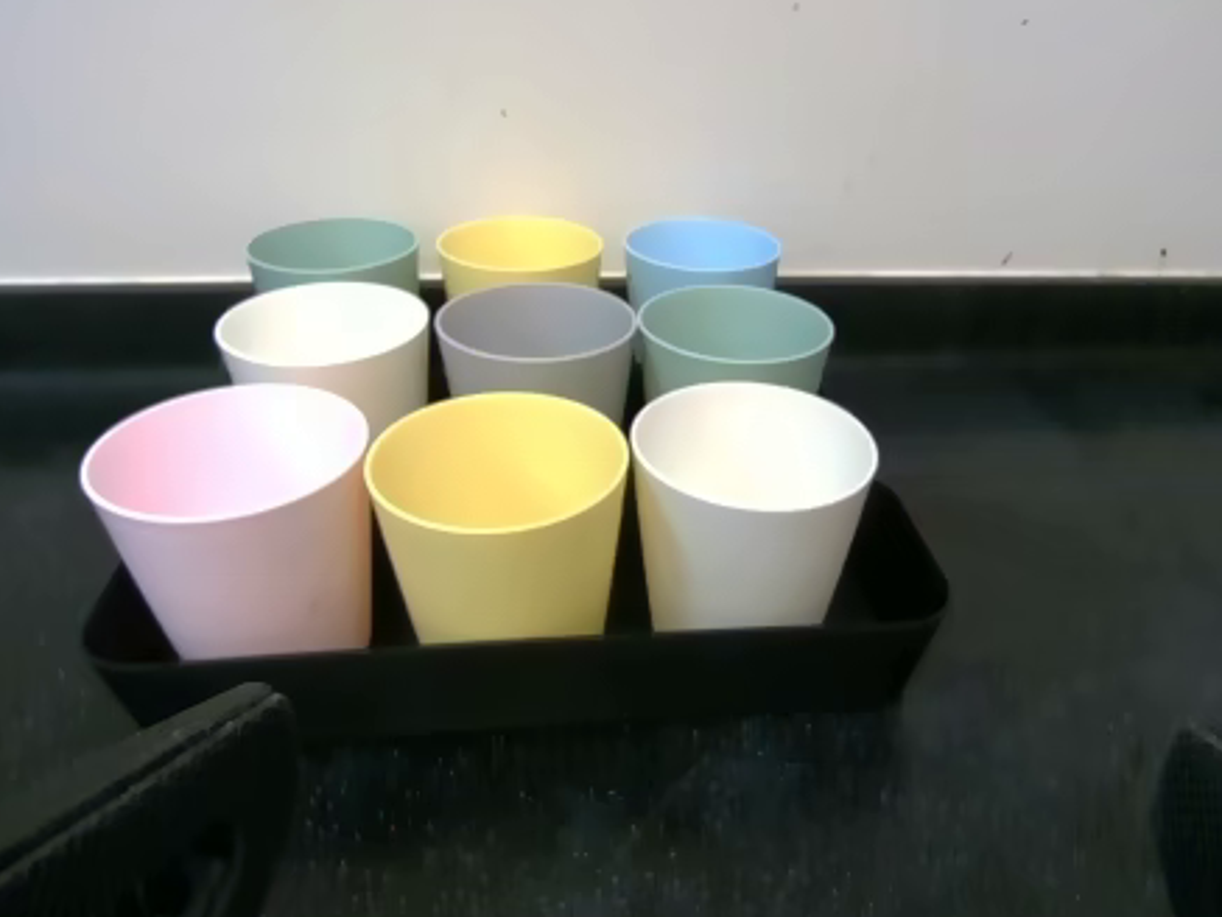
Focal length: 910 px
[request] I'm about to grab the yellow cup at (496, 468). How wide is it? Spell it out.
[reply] Six centimetres.
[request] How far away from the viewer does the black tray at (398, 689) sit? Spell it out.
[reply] Twenty-six centimetres.
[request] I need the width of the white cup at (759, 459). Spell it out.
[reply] Six centimetres.
